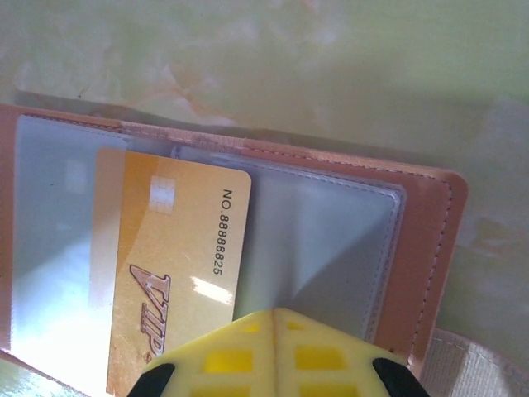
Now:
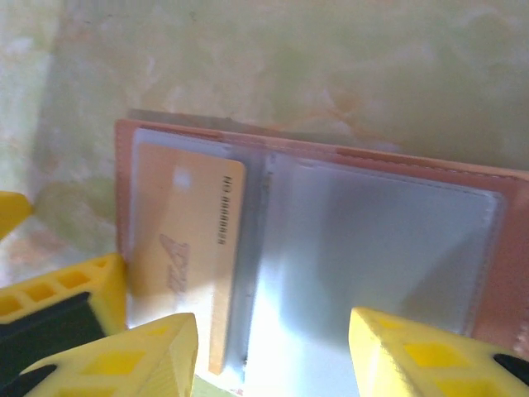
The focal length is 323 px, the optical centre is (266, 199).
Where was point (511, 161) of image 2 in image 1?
[322, 131]
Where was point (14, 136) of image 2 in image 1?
out of view
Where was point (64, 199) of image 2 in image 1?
out of view
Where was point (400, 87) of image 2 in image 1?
[230, 62]
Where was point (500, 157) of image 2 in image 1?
[314, 127]
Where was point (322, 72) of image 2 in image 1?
[163, 48]
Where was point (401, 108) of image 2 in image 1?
[232, 83]
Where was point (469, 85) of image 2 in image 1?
[285, 61]
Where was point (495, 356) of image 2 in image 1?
on the gripper
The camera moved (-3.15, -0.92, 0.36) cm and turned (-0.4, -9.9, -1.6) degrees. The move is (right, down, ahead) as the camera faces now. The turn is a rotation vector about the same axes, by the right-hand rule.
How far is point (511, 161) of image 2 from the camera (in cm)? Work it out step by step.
In image 1: (322, 131)
Lens distortion: small
Without the rotation = (322, 131) rotated by (0.4, 9.9, 1.6) degrees = (384, 128)
Parallax in x = 384 - 511 = -127 px
Pixels from centre = 384 - 266 = 118 px
Depth = (focal length × move right - pixels from centre × move ahead) / parallax = (323 × (-3.15) - 118 × 0.36) / (-127) = (-1017.45 - 42.48) / (-127) = -1059.93 / (-127) = 8.3 cm
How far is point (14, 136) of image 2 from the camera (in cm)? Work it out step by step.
In image 1: out of view, so can't triangulate
Estimated depth ≈ 20.1 cm
